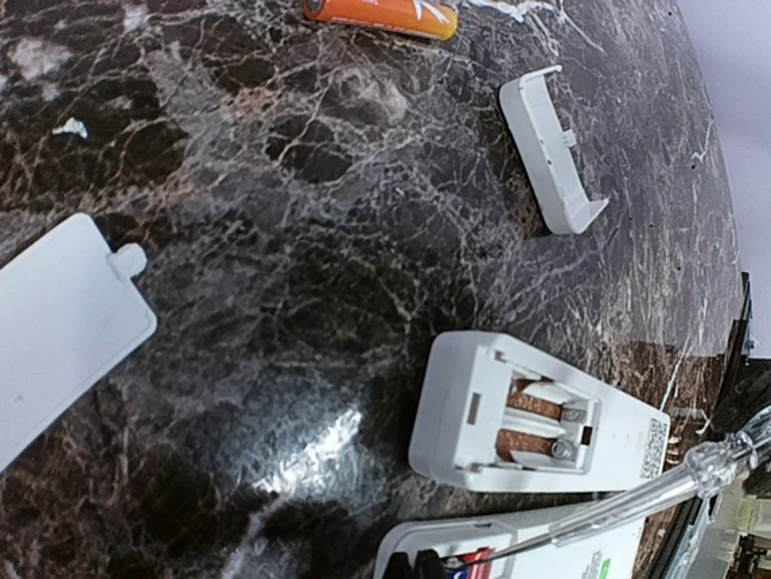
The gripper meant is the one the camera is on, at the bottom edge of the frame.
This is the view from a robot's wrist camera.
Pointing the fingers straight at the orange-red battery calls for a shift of 1 millimetre left and 117 millimetres up.
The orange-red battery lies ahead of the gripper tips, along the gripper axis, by 55 millimetres.
